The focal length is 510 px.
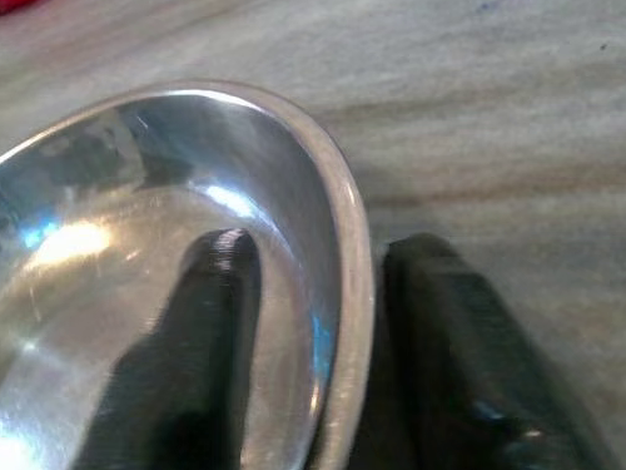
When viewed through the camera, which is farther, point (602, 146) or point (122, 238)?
point (122, 238)

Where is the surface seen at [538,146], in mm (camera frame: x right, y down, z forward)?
(48, -19, 110)

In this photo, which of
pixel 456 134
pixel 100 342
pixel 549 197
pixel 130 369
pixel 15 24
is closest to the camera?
pixel 130 369

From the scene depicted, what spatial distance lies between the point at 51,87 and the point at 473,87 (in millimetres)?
225

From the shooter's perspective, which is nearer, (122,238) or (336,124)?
(336,124)

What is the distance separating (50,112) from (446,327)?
0.230 meters

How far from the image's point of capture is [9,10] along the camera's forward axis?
1.296ft

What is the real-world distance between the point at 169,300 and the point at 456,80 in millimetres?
95

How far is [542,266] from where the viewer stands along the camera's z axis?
0.089 metres

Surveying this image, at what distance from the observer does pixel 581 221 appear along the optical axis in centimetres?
9.5

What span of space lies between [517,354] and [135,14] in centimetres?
27.4

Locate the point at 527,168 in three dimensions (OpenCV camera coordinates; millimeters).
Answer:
(45, -14, 107)

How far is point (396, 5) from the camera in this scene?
169mm

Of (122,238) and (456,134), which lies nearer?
(456,134)

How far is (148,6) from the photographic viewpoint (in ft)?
0.897

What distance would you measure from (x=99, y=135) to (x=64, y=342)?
0.068 meters

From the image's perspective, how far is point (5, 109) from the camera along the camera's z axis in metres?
0.270

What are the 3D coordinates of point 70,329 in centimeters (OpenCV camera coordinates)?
(-7.6, 3.0, 15.7)

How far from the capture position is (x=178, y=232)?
0.159m

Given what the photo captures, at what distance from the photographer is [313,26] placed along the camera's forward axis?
181mm

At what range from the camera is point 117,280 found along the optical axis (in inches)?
6.28

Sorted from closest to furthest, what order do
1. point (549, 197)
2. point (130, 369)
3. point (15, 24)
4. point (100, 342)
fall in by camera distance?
1. point (130, 369)
2. point (549, 197)
3. point (100, 342)
4. point (15, 24)

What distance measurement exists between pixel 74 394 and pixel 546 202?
0.129 metres
